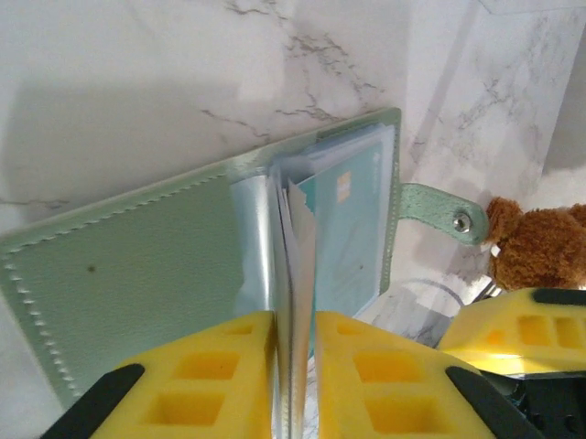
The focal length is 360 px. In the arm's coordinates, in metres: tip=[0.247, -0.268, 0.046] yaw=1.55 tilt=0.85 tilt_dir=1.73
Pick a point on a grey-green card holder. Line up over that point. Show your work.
Grey-green card holder: pixel (157, 257)
Going straight down, the gripper lands at: (295, 329)
Offset right in the image: about -0.018 m
Offset up in the image: about 0.017 m
Image right, in the arm's axes = (cos(yaw), sin(yaw)) = (cos(1.55), sin(1.55)) = (0.021, 1.000)
Image up, in the arm's axes = (-sin(yaw), cos(yaw)) = (-1.000, 0.021)
Move = offset right * image right + offset up * image up = -0.018 * (0.021, 1.000) + 0.017 * (-1.000, 0.021) = (-0.017, -0.018) m
Target = tip + move = (0.247, -0.268) + (-0.017, -0.018) = (0.230, -0.286) m
Distance to move = sqrt((-0.017)^2 + (-0.018)^2) = 0.025 m
Lined up already (within 0.02 m)? 0.025 >= 0.02, so no
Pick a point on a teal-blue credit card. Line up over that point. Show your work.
Teal-blue credit card: pixel (343, 230)
Going straight down, the gripper lands at: (295, 329)
Offset right in the image: about 0.053 m
Offset up in the image: about 0.005 m
Image right, in the arm's axes = (cos(yaw), sin(yaw)) = (cos(1.55), sin(1.55)) = (0.021, 1.000)
Image up, in the arm's axes = (-sin(yaw), cos(yaw)) = (-1.000, 0.021)
Move = offset right * image right + offset up * image up = 0.053 * (0.021, 1.000) + 0.005 * (-1.000, 0.021) = (-0.004, 0.053) m
Target = tip + move = (0.247, -0.268) + (-0.004, 0.053) = (0.243, -0.215) m
Distance to move = sqrt((-0.004)^2 + 0.053^2) = 0.053 m
Lined up already (within 0.02 m)? 0.053 >= 0.02, so no
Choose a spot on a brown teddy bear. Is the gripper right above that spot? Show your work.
Brown teddy bear: pixel (540, 241)
Going straight down, the gripper lands at: (295, 329)
Offset right in the image: about 0.362 m
Offset up in the image: about -0.095 m (measured parallel to the ground, though from here the point appears above the landing spot)
Image right, in the arm's axes = (cos(yaw), sin(yaw)) = (cos(1.55), sin(1.55)) = (0.021, 1.000)
Image up, in the arm's axes = (-sin(yaw), cos(yaw)) = (-1.000, 0.021)
Move = offset right * image right + offset up * image up = 0.362 * (0.021, 1.000) + (-0.095) * (-1.000, 0.021) = (0.103, 0.360) m
Target = tip + move = (0.247, -0.268) + (0.103, 0.360) = (0.350, 0.092) m
Distance to move = sqrt(0.103^2 + 0.360^2) = 0.374 m
Lined up (within 0.02 m)? 0.374 >= 0.02, so no
